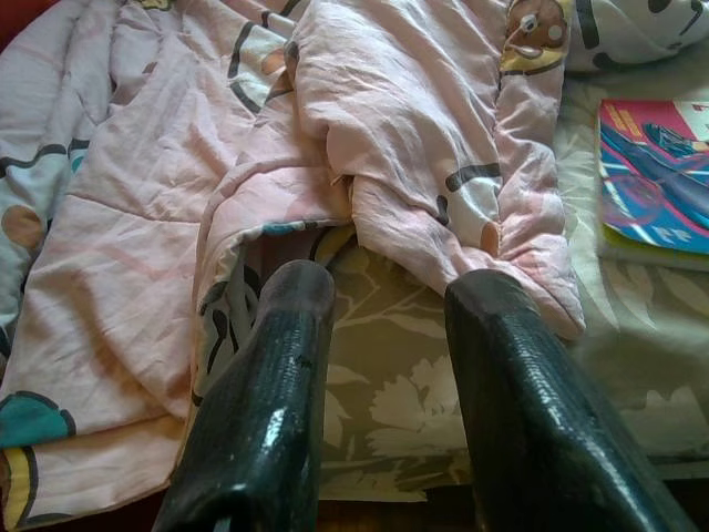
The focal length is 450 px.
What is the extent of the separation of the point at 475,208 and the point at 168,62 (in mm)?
336

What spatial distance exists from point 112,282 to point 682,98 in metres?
0.450

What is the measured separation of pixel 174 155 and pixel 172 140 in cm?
1.8

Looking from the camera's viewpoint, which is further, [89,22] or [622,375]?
[89,22]

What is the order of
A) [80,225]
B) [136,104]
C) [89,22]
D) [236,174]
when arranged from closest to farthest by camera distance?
1. [236,174]
2. [80,225]
3. [136,104]
4. [89,22]

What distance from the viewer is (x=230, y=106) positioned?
414 mm

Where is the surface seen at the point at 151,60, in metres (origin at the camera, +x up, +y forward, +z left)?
(0.201, 0.433, 0.200)

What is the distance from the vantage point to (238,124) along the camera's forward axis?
39.6cm

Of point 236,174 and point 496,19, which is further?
point 496,19

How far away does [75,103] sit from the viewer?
39.0 cm

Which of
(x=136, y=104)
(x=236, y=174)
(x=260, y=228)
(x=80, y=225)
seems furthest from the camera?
(x=136, y=104)

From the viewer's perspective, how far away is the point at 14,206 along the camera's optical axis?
0.327 m

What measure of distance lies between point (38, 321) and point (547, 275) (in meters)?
0.330

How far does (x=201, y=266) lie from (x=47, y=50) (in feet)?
1.116

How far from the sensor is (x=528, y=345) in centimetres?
6.5

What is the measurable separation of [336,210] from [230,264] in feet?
0.265

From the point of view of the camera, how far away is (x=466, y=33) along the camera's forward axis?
0.327 metres

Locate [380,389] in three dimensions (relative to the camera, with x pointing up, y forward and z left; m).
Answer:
(-0.081, 0.291, -0.016)

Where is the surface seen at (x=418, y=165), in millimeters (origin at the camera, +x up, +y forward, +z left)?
(63, 280, -39)

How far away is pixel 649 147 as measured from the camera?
319mm

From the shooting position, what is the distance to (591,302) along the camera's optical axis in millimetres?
274

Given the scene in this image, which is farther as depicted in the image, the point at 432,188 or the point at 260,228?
the point at 432,188

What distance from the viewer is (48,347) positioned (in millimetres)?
290
